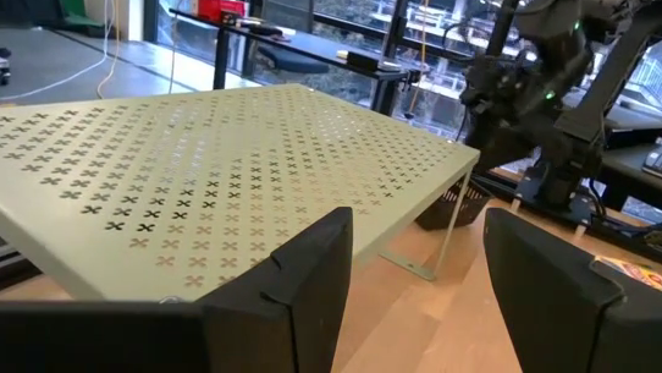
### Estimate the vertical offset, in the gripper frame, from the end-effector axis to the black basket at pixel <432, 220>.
Down: 20.8cm.

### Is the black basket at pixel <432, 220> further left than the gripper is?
No.

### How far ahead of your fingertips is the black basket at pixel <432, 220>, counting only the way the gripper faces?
~37.7cm.

